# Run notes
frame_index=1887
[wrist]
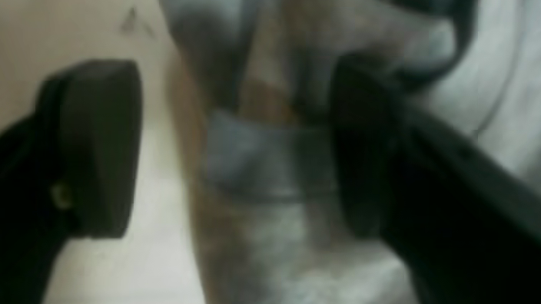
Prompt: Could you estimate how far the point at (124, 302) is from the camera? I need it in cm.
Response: 19.8 cm

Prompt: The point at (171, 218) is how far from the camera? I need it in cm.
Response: 19.5 cm

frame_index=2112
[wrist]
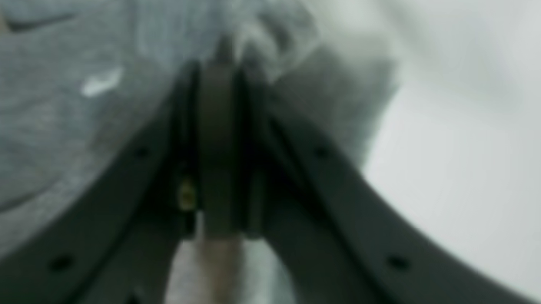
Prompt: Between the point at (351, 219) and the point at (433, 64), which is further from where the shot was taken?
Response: The point at (433, 64)

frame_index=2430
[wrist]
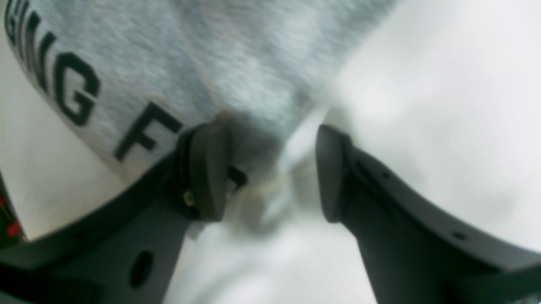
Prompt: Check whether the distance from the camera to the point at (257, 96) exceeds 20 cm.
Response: No

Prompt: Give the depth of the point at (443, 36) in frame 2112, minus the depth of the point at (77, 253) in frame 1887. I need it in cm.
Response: -5.8 cm

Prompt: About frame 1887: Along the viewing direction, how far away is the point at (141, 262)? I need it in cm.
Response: 19.7 cm

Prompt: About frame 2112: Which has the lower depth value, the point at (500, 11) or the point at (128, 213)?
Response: The point at (128, 213)

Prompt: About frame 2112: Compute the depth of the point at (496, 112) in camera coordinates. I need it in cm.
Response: 13.7 cm

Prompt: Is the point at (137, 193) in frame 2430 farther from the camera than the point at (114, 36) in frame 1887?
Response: No

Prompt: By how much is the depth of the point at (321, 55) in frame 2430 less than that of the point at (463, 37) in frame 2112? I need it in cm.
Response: 2.4 cm

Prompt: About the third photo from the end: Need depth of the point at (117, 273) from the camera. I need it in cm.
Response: 19.7 cm

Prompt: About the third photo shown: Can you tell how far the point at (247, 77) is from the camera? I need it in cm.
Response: 11.9 cm

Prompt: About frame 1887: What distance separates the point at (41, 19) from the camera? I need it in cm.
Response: 19.5 cm

